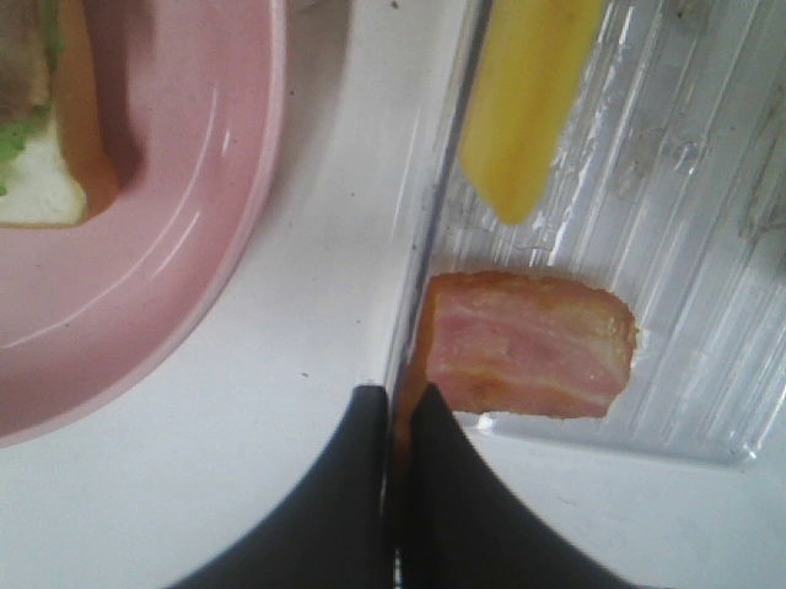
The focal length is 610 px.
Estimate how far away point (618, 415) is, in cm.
18.9
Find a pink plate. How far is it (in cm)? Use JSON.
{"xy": [102, 295], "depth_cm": 16.2}
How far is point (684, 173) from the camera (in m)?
0.160
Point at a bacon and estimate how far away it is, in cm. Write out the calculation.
Pixel: (520, 344)
Edges: (419, 337), (633, 351)
Size in pixels = √((633 − 419)² + (351 − 337)²) = 214 px
Real size ≈ 5.8 cm
Depth = focal length × real size ÷ size in pixels = 610 × 5.8 ÷ 214 = 16.5 cm
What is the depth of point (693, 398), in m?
0.188
